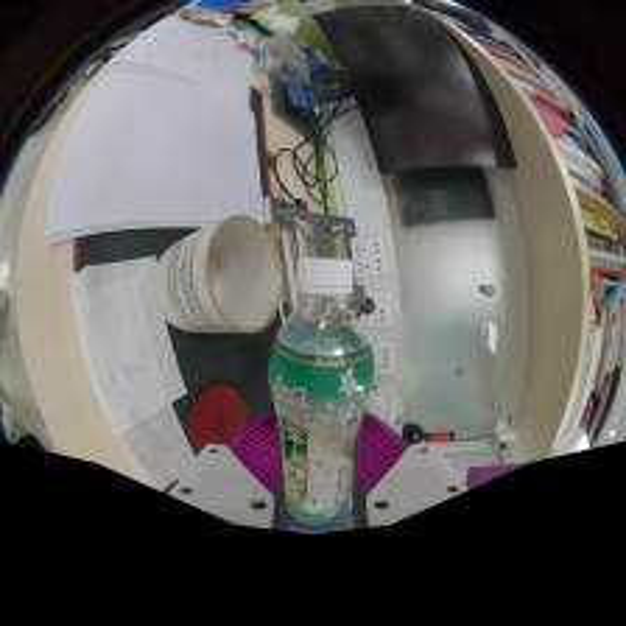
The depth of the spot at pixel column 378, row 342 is 531 mm.
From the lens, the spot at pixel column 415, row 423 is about 564 mm away.
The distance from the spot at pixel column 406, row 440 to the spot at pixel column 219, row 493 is 539 mm.
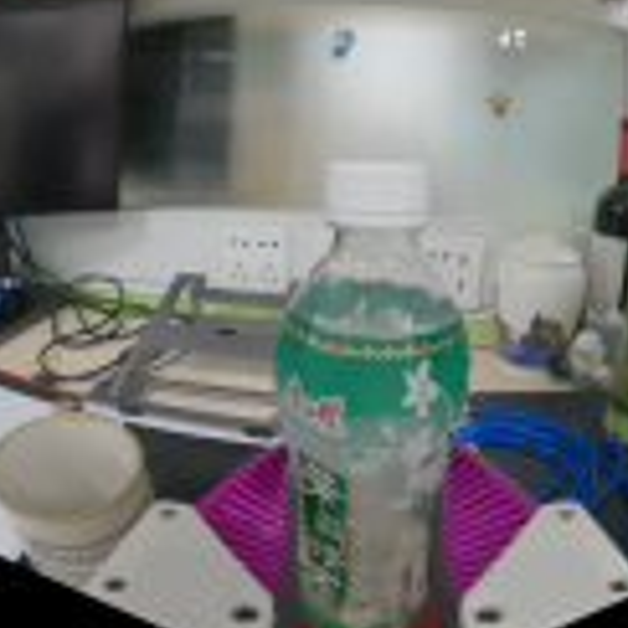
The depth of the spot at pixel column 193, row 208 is 552 mm.
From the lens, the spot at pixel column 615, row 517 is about 234 mm away.
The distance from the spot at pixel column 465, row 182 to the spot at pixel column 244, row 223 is 270 mm.
